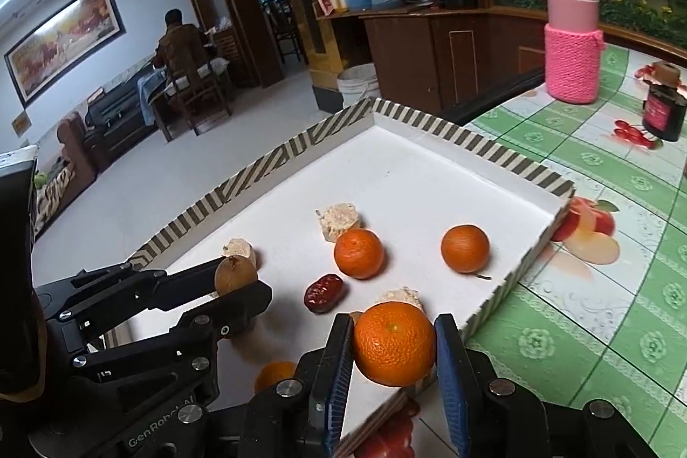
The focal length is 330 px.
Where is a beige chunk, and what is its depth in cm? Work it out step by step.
Location: (341, 218)
Endpoints: (321, 228), (358, 214)
Apparent size = sqrt((358 - 321)^2 + (228 - 214)^2) = 40 px
Physical size ≈ 2.9 cm
Distance = focal length * physical size / apparent size = 330 * 2.9 / 40 = 23.9 cm
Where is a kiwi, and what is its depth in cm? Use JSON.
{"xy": [236, 272], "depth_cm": 16.4}
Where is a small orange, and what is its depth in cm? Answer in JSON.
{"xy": [392, 337], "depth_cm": 10.6}
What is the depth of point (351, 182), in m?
0.290
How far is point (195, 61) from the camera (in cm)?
233.0
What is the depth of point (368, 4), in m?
1.303
